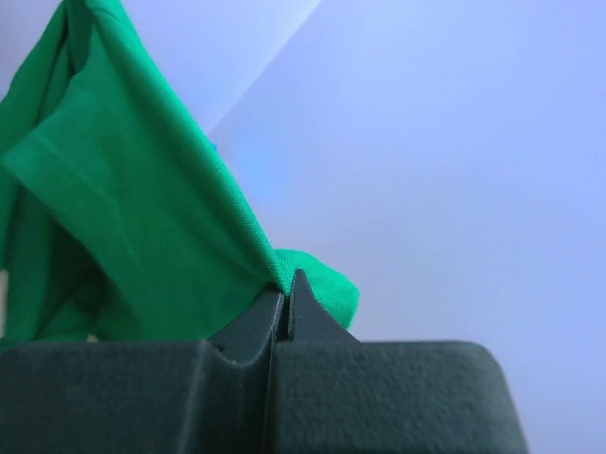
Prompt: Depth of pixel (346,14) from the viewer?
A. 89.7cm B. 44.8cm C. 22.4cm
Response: A. 89.7cm

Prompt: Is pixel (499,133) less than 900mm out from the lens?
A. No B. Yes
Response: B. Yes

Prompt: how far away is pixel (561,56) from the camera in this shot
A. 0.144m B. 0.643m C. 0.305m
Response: B. 0.643m

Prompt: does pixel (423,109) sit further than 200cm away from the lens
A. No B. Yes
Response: A. No

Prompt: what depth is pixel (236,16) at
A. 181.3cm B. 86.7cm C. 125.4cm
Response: B. 86.7cm

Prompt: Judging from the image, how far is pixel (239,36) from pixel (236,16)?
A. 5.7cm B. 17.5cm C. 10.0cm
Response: A. 5.7cm

